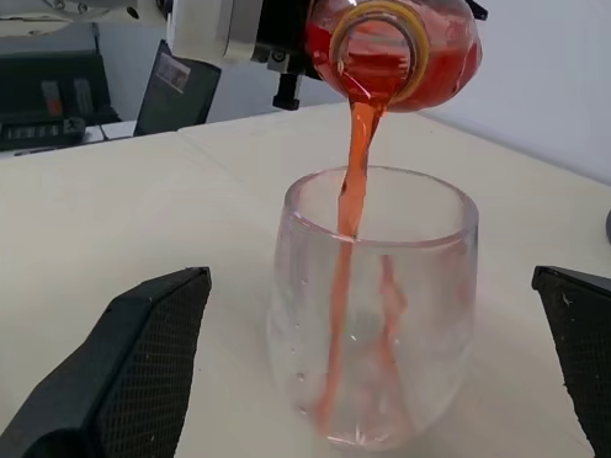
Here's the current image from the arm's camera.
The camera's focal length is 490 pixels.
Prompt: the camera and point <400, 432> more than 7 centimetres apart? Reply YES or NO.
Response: YES

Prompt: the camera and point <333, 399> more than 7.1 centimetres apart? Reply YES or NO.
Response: YES

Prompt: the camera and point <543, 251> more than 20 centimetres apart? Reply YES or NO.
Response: YES

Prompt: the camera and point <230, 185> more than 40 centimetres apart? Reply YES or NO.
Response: YES

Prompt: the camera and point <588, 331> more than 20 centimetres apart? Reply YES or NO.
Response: NO

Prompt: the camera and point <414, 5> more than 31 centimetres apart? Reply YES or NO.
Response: NO

